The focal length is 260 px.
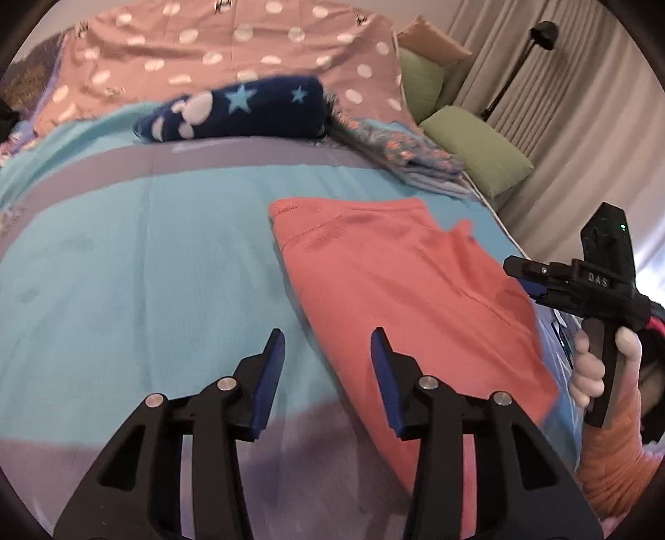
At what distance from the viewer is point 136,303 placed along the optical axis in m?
0.140

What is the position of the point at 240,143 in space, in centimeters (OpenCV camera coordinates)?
(-12.1, -17.3, 30.4)

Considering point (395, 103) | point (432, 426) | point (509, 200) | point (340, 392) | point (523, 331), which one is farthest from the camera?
point (509, 200)

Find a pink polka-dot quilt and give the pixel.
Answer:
(249,46)

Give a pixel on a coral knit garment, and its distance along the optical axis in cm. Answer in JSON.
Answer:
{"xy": [399, 291], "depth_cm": 18.7}

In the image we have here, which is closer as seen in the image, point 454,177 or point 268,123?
point 268,123

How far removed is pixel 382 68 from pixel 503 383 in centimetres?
117.2

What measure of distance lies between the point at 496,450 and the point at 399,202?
0.855ft

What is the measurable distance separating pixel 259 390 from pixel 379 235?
0.598 ft

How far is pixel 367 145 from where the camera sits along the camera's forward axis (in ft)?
1.149

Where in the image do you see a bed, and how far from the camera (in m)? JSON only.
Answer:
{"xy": [125, 258], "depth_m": 0.155}

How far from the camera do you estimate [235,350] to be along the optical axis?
0.148 meters

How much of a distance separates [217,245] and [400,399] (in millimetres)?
175

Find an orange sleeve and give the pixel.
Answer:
[615,453]

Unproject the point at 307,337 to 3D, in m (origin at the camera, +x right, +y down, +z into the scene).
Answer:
(-0.015, 0.045, 0.169)

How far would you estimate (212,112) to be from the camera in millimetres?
320

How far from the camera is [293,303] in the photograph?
182 mm

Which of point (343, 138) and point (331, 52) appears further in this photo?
point (331, 52)

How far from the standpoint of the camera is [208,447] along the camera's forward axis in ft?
0.159

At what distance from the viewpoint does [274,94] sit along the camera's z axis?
317mm

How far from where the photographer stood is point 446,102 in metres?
1.131
